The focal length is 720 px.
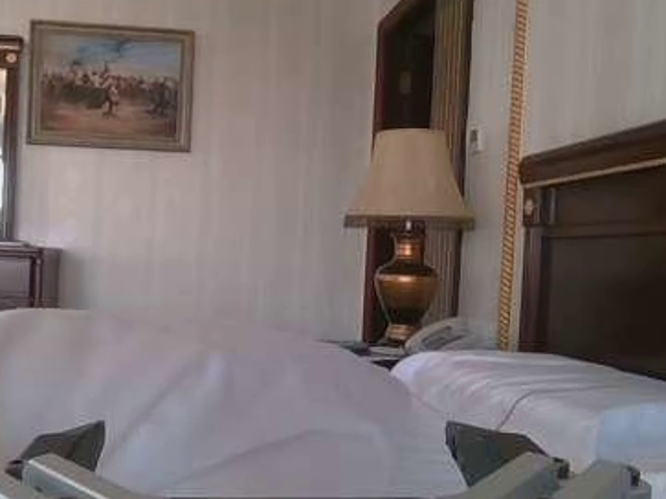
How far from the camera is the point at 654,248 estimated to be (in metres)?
1.528

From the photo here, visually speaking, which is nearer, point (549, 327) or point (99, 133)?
point (549, 327)

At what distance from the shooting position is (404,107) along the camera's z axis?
3590 millimetres

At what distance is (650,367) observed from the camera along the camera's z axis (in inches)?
59.87

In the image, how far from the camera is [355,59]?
3.712 metres

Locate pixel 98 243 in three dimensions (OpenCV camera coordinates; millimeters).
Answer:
(-1149, -31, 3412)

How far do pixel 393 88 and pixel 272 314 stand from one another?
1.260m

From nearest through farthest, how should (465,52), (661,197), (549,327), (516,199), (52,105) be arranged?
(661,197), (549,327), (516,199), (465,52), (52,105)

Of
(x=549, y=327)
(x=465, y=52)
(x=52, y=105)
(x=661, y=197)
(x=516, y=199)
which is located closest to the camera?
(x=661, y=197)

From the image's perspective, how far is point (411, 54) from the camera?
358.4cm

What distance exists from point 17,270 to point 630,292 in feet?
7.683

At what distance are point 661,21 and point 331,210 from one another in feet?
7.229

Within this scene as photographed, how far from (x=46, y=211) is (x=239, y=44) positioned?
125.9 centimetres

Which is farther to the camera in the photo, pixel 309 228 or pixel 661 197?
pixel 309 228

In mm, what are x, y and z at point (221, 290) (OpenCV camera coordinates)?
(-562, 208, 3549)

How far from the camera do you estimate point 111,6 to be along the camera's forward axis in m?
3.433

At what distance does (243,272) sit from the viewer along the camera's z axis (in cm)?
357.5

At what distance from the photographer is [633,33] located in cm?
170.2

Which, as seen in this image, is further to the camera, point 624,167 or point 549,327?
point 549,327

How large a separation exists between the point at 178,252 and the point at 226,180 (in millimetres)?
428

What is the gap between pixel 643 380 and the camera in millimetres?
1410

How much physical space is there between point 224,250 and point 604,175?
2.197m

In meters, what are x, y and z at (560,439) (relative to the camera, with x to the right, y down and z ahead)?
(0.338, 0.287, 1.119)
